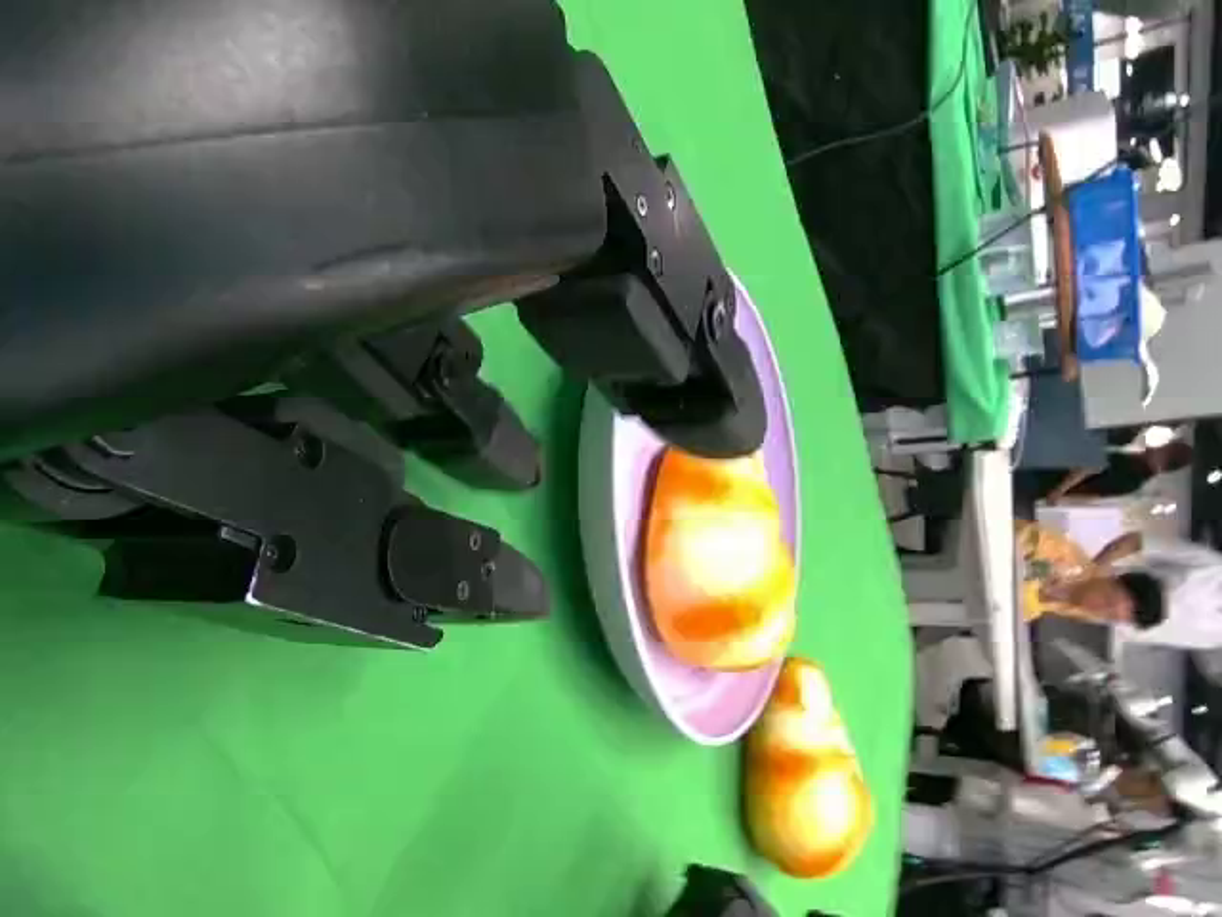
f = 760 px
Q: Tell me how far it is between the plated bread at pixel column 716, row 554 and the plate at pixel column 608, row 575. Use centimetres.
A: Looks like 5.5 cm.
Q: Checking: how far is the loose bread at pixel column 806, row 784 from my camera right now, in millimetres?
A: 346 mm, roughly.
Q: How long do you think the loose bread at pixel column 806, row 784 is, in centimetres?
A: It's about 10.0 cm long.
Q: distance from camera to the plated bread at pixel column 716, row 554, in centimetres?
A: Roughly 27.1 cm from the viewpoint.
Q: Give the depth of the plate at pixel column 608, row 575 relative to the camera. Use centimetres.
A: 23.1 cm.
